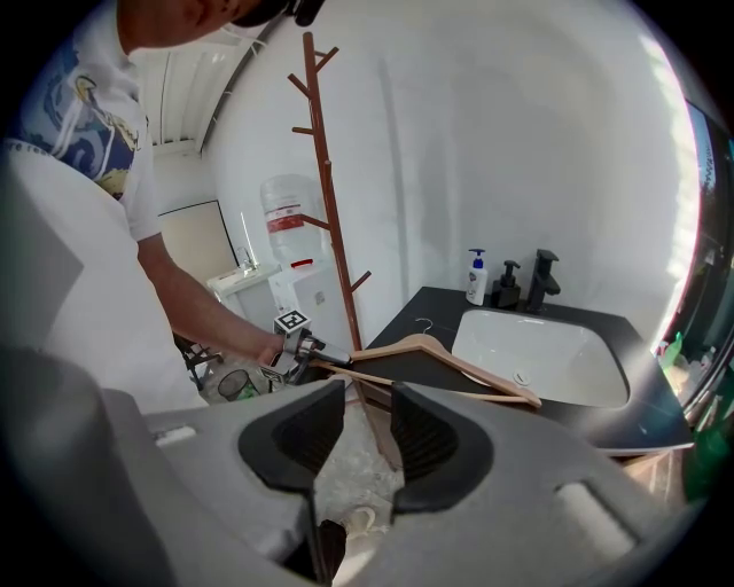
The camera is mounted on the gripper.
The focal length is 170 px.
Question: I need to know: is the rack seen at 333,208 over 28 inches from the camera?
A. Yes B. No
Answer: B

Question: I need to know: is the point at 328,437 over 2 inches from the camera?
A. No B. Yes
Answer: B

Question: I need to know: is the point at 452,146 over 30 inches from the camera?
A. Yes B. No
Answer: B

Question: I need to know: is the point at 398,206 over 50 inches from the camera?
A. Yes B. No
Answer: B

